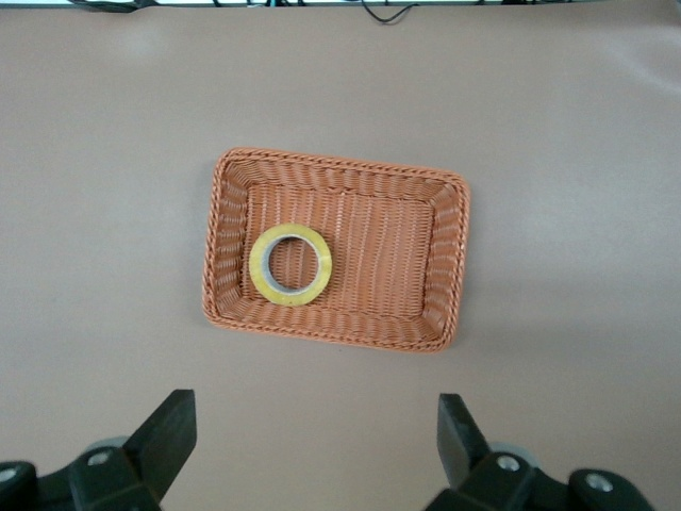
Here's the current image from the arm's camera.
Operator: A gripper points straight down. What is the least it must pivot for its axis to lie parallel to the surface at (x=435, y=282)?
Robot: Around 25 degrees.
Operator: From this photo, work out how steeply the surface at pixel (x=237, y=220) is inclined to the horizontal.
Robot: Around 66 degrees.
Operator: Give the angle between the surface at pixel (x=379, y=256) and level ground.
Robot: Around 1 degree.
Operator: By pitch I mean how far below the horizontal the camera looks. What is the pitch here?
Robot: Around 88 degrees.
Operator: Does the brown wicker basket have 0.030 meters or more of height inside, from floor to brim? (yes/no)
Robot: Yes.
